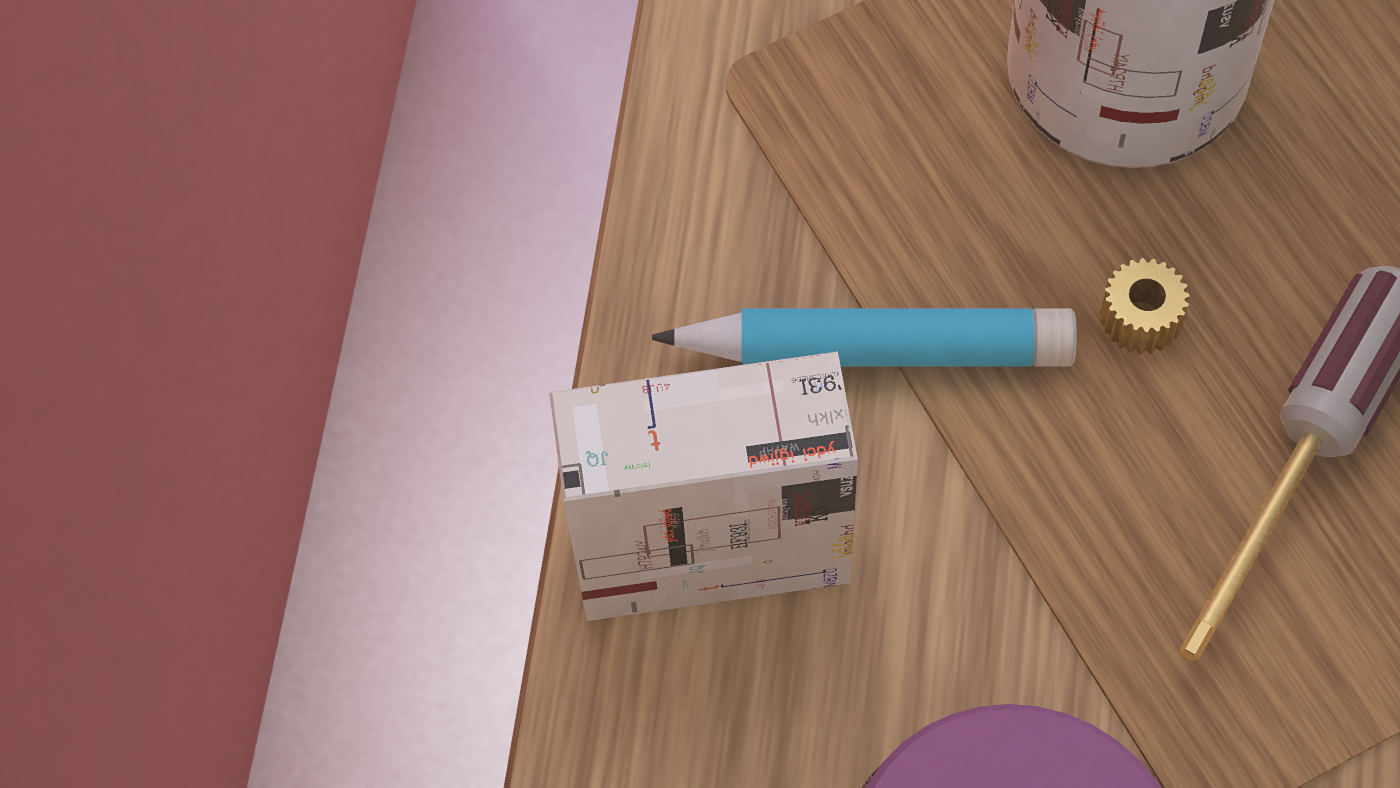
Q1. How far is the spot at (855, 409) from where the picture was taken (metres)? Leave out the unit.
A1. 0.751

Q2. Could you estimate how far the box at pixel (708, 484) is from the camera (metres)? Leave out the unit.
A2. 0.651

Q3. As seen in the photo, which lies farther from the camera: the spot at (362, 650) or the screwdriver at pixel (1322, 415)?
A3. spot at (362, 650)

